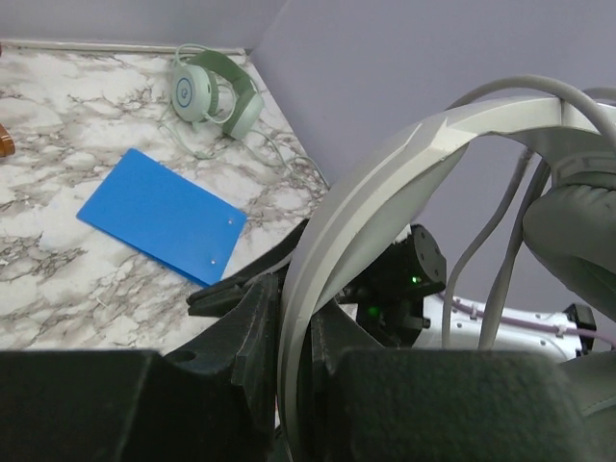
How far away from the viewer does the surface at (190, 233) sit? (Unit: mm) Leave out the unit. 624
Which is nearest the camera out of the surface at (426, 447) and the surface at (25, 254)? surface at (426, 447)
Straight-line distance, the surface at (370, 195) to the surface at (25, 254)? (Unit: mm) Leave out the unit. 535
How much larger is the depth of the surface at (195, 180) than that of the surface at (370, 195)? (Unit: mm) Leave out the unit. 593
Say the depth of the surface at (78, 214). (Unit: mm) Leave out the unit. 533
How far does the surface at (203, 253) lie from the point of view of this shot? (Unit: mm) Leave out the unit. 622
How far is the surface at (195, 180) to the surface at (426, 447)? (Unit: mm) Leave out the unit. 707
